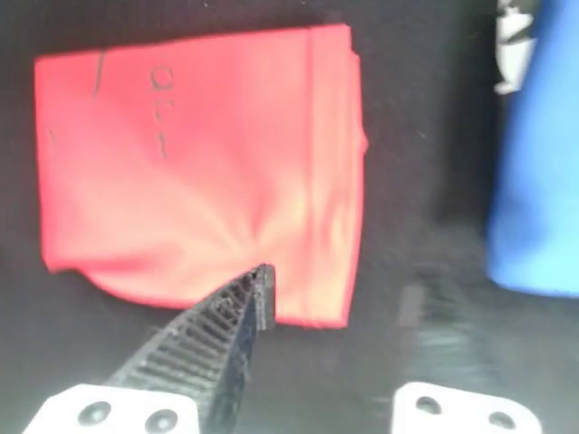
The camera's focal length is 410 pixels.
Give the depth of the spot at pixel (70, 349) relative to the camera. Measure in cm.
25.1 cm

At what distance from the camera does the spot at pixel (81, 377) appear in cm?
25.2 cm

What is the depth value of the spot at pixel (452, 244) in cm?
22.8 cm

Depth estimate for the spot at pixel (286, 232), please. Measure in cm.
23.0 cm

